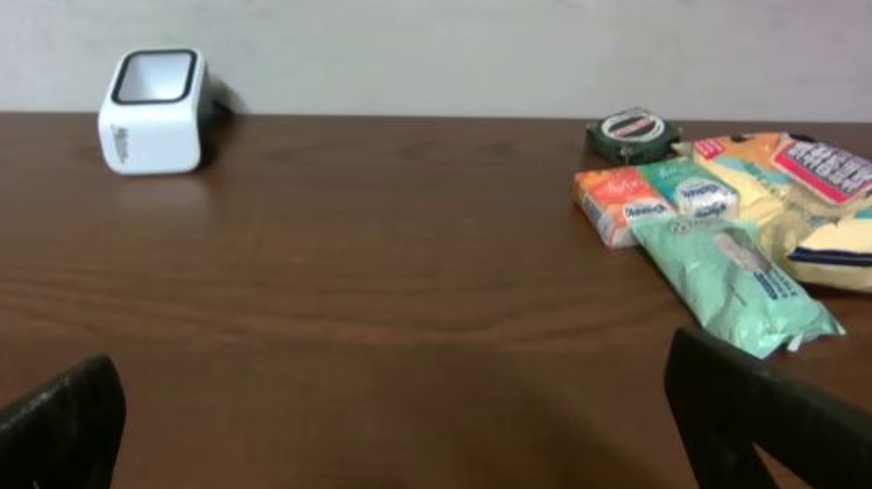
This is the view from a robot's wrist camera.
From the fingertips, the distance to the pale green packet at (x=751, y=306) comes to 29.7 cm.
